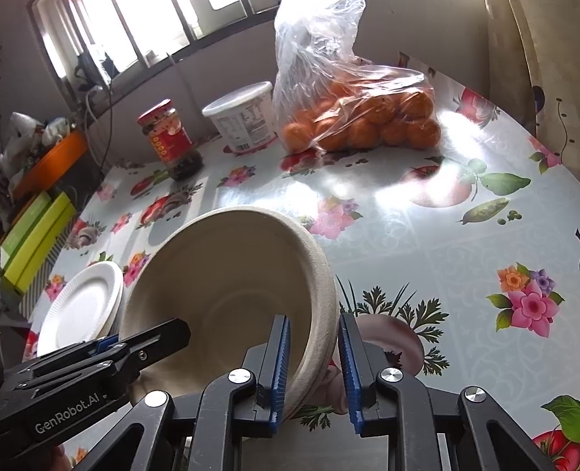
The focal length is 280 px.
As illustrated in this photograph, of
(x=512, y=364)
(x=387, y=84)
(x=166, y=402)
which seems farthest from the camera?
(x=387, y=84)

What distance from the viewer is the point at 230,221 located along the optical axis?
0.539 ft

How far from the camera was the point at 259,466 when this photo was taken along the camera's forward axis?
0.118m

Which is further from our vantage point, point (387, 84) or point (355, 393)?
point (387, 84)

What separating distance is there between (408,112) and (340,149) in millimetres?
95

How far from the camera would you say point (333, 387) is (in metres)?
0.141

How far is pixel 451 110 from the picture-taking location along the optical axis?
30.1cm

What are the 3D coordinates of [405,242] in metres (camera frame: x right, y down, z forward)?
(0.087, 0.004, 0.196)

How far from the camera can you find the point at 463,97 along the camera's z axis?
0.929 ft

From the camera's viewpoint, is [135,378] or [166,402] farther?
[135,378]

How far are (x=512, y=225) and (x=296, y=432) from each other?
21.6 cm

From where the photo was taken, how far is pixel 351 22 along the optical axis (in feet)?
0.600

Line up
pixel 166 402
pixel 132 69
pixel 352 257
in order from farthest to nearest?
pixel 132 69
pixel 352 257
pixel 166 402

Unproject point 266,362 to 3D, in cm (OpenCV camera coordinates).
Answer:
(-0.8, 4.2, 8.4)

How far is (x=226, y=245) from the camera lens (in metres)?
0.171

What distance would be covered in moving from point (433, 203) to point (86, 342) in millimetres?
289

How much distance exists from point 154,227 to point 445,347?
372 millimetres

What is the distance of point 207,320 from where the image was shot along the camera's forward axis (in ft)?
0.572

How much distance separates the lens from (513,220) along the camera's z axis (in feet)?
0.552

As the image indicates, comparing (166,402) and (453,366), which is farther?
(453,366)

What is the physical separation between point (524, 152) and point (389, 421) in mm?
284

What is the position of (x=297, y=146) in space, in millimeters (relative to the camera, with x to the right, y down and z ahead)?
(8, -114, 342)

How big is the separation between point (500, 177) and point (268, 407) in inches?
10.63
